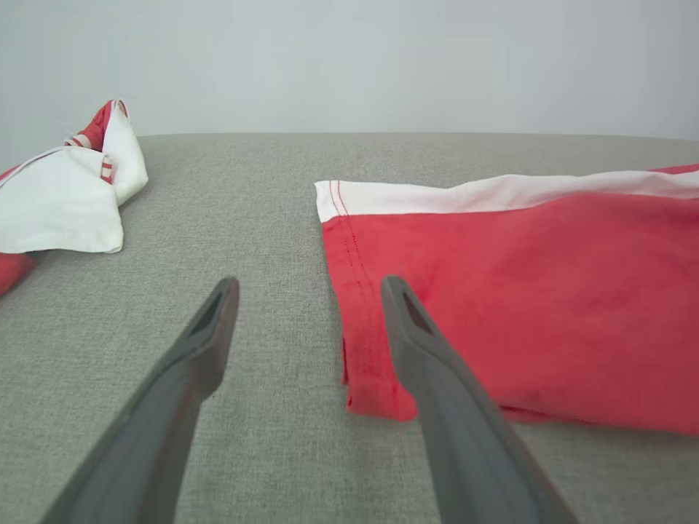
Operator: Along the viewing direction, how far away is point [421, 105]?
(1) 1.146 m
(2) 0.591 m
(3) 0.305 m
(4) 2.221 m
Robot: 2
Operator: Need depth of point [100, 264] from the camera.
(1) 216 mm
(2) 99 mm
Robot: 1
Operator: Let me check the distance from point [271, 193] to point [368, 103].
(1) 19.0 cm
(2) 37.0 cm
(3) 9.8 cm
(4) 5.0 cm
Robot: 2
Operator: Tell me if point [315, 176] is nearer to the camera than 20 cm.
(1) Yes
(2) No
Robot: 2
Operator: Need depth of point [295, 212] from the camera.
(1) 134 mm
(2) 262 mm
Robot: 2
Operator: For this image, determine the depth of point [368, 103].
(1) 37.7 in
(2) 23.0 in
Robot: 2
